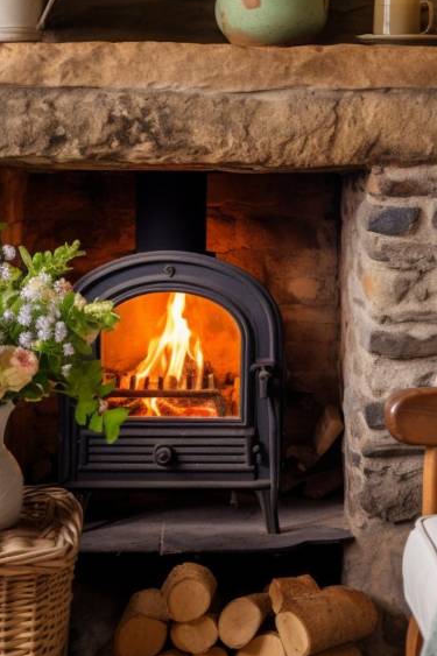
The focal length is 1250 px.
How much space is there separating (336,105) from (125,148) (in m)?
0.48

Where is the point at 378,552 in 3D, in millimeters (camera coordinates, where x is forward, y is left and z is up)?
(2970, -376, -528)

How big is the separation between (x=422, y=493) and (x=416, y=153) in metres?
0.78

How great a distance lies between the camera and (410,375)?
2.90 metres

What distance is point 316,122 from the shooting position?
2.77m

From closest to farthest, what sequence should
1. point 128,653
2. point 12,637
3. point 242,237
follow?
point 12,637 → point 128,653 → point 242,237

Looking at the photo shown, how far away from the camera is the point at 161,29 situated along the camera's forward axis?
9.92 feet

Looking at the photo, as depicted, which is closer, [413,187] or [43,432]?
[413,187]

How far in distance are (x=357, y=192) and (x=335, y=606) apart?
0.98m

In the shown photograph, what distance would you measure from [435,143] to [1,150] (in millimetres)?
976

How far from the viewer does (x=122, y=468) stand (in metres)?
3.02

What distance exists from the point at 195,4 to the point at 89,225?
2.41 feet

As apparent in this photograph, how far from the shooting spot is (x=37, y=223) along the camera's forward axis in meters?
3.43

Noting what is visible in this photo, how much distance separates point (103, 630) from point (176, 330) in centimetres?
78

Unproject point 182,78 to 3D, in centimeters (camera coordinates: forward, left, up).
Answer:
(274, 8, 55)

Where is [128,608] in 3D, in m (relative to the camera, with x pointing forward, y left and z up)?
(2.80, 0.20, -0.62)

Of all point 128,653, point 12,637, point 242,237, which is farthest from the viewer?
point 242,237

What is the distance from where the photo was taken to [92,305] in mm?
2369

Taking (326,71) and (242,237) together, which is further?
(242,237)

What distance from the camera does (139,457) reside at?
9.90ft

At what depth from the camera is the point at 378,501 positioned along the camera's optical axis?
2.94 meters

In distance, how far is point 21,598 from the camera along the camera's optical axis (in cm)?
231

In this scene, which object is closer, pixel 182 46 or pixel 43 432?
pixel 182 46
